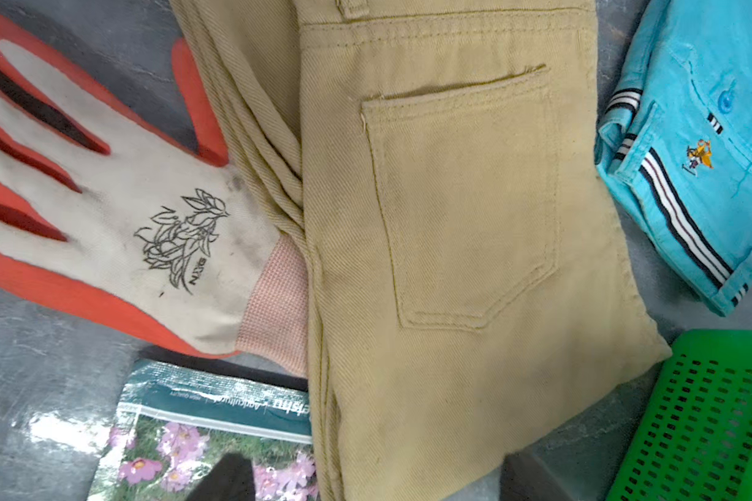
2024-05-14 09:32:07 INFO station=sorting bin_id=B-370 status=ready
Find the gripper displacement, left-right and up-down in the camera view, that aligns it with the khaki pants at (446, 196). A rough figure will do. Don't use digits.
Four centimetres to the right; one centimetre up.

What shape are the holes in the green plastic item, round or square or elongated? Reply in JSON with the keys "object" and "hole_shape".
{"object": "green plastic item", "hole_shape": "elongated"}

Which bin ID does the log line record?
The log line records bin ID B-370.

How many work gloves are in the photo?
There is one work glove.

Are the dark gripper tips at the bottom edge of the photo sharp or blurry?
Blurry, out of focus

